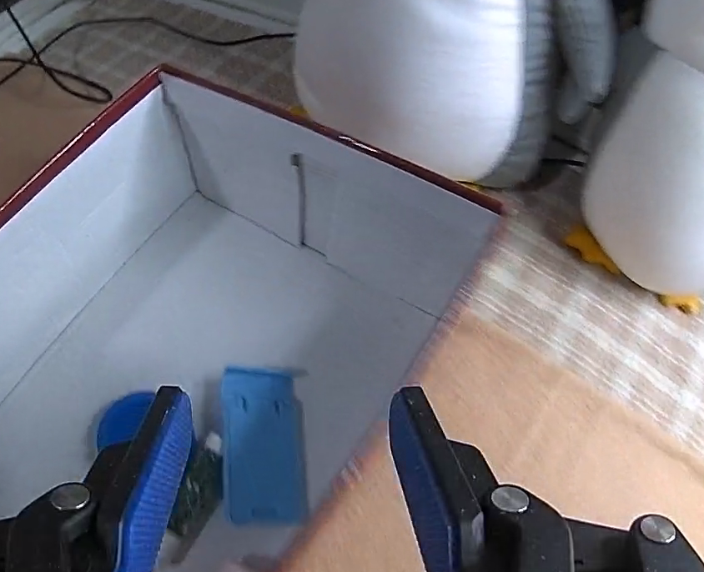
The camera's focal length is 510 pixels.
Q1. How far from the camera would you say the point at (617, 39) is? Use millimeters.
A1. It's roughly 236 mm from the lens.

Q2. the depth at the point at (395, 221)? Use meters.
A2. Depth: 0.237 m.

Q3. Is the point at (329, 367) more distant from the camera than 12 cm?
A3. Yes.

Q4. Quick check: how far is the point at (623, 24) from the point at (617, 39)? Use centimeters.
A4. Approximately 1.3 cm.

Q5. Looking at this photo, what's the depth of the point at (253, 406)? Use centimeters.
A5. It's about 24.0 cm away.

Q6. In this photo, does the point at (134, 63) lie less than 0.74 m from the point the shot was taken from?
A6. Yes.

